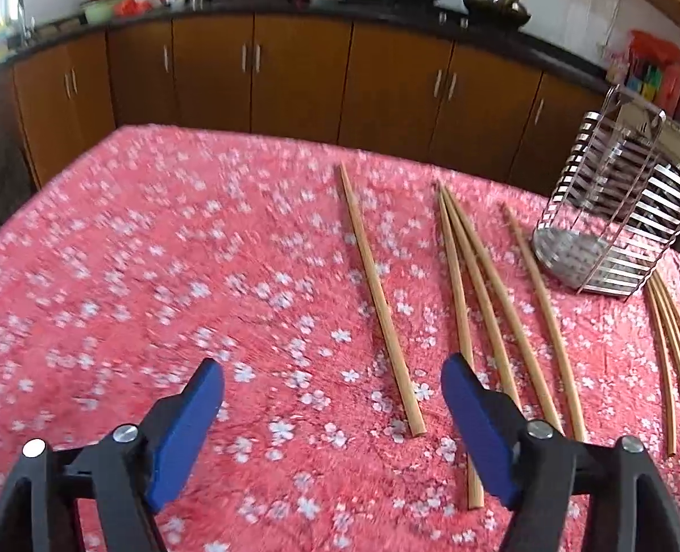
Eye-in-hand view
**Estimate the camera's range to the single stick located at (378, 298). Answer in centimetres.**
21.2 centimetres

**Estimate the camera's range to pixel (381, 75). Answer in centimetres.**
115.3 centimetres

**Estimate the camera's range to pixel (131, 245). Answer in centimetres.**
22.3 centimetres

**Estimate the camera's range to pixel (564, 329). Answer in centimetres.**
21.9 centimetres

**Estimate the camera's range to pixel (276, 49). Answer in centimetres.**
111.4 centimetres

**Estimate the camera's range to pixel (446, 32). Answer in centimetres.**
99.8 centimetres

